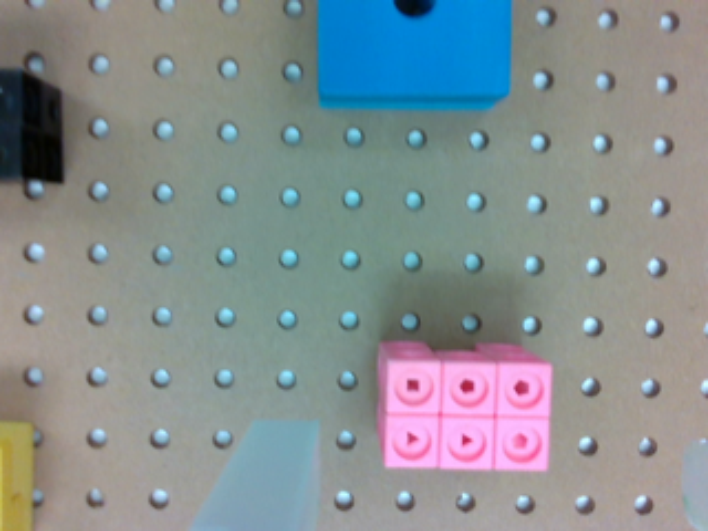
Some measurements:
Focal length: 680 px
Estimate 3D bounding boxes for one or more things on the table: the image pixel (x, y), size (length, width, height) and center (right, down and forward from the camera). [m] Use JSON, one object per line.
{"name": "pink toy block", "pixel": [408, 370], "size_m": [0.021, 0.020, 0.042], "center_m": [0.019, 0.041, 0.261]}

